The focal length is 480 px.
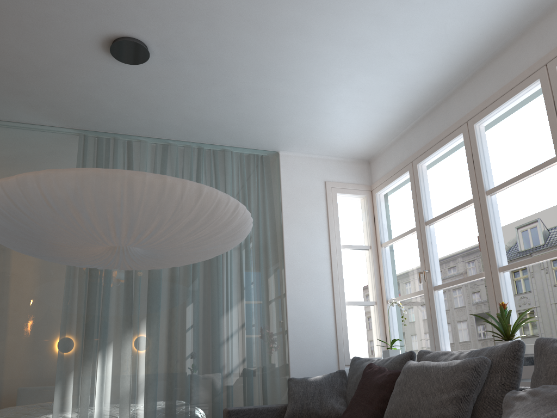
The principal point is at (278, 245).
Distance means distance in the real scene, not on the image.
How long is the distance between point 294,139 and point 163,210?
2331 mm

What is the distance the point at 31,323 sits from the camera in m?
3.47

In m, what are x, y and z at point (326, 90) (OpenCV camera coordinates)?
(0.36, -1.15, 3.57)

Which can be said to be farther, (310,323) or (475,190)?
(310,323)

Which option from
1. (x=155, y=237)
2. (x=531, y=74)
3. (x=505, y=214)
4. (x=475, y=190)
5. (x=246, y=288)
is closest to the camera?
(x=155, y=237)

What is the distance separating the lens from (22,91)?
341cm

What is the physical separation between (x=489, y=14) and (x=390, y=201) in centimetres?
2862

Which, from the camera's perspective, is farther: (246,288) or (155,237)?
(246,288)

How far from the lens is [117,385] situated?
11.6ft

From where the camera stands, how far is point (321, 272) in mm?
4324

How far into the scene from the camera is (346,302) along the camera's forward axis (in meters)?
4.34

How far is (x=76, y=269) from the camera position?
12.0ft

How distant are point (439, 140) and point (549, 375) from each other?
2258 millimetres

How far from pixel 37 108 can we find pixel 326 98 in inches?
86.2

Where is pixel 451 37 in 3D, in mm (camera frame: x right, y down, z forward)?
(1094, -1317, 3048)

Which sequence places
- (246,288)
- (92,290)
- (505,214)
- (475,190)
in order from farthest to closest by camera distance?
(505,214) → (246,288) → (92,290) → (475,190)

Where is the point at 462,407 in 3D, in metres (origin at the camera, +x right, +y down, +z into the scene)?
(0.85, 0.75, 2.21)

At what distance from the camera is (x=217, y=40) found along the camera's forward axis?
2.98m

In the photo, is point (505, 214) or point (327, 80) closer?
point (327, 80)

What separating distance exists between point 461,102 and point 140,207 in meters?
2.57

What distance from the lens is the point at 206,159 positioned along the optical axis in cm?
425

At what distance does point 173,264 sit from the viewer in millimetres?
2923

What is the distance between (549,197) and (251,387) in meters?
25.6
